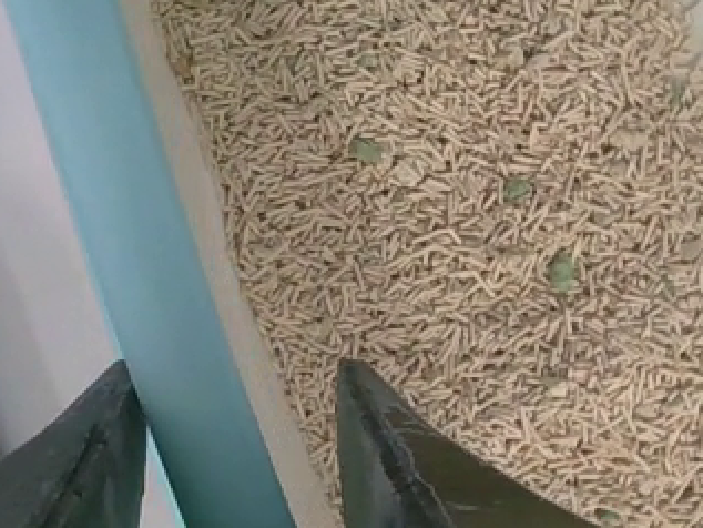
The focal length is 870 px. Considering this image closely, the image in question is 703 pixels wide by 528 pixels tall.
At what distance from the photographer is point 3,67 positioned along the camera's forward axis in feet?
0.912

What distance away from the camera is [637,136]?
0.257 m

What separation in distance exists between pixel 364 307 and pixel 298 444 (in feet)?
0.158

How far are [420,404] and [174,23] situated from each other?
0.141 metres

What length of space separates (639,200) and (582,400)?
59 mm

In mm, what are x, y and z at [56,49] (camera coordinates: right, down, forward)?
(-40, -29, 112)

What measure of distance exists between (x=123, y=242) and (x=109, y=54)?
2.5 cm

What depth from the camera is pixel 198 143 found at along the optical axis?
0.890 feet

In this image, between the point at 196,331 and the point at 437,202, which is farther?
the point at 437,202

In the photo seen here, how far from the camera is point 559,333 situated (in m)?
0.253

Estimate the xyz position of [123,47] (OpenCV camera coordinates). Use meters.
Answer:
(-0.031, -0.029, 0.115)

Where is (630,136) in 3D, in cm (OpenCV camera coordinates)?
(7.9, -3.6, 25.7)

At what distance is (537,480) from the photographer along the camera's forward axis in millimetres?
252

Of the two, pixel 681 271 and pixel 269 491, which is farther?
pixel 681 271

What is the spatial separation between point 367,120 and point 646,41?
0.271ft

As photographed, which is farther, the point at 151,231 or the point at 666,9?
the point at 666,9

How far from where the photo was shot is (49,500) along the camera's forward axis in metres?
0.084

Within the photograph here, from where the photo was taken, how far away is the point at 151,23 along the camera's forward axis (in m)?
0.272

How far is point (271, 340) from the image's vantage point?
0.270 m

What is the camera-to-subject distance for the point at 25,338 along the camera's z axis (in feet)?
0.919

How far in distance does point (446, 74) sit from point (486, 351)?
84mm
